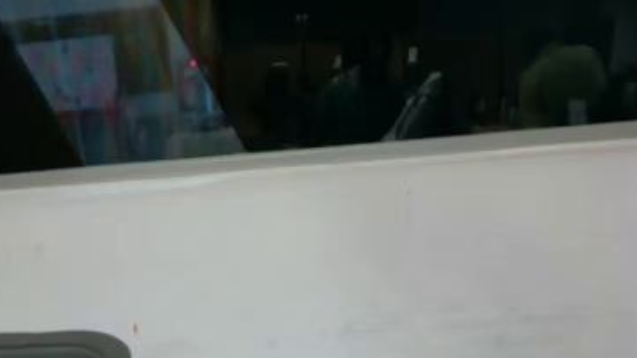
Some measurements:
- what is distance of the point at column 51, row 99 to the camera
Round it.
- 0.68 metres
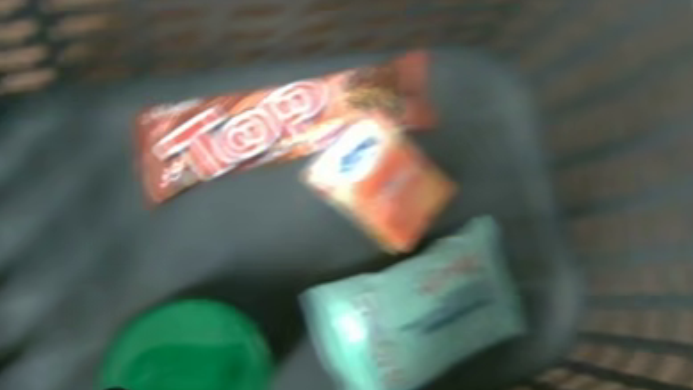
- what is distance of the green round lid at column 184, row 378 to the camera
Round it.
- 0.25 metres
